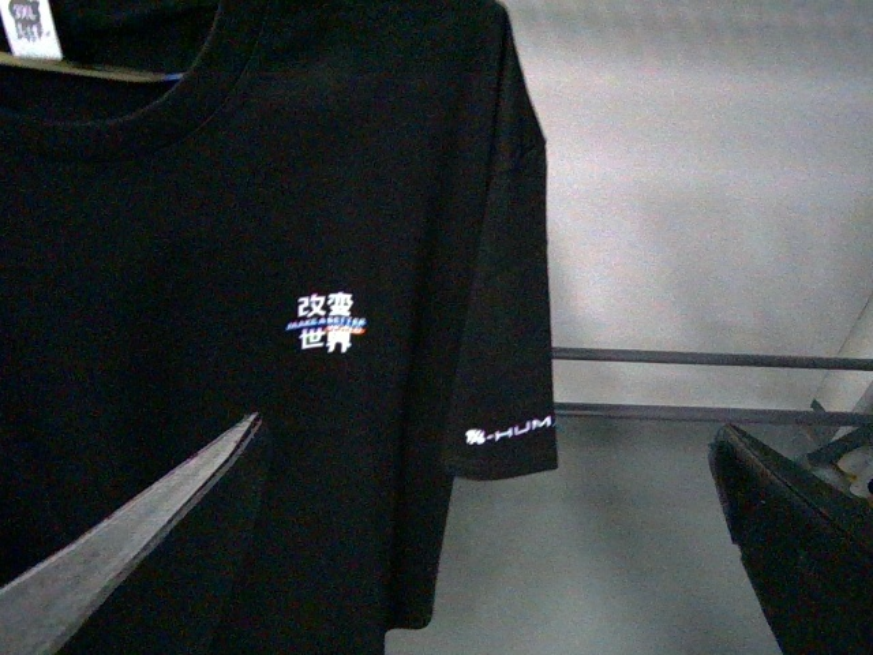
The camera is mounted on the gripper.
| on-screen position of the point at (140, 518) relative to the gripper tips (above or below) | below |
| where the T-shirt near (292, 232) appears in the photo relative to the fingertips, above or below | above |
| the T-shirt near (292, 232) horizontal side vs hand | left |
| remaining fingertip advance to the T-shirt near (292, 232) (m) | 0.234 |
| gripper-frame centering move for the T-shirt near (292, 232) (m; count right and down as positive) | -0.096, 0.043 |
